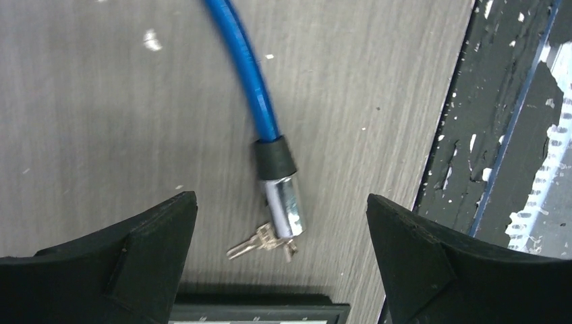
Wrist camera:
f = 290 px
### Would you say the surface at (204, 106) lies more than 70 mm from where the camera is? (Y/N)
Y

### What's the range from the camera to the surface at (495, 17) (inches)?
I'd say 7.7 in.

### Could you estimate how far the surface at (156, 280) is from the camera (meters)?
Roughly 0.103 m.

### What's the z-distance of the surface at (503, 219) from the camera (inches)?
Its depth is about 9.8 in.

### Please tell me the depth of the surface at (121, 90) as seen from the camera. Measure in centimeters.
I'd say 15.6 cm.

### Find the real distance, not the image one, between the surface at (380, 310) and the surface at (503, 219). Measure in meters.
My estimate is 0.132 m.

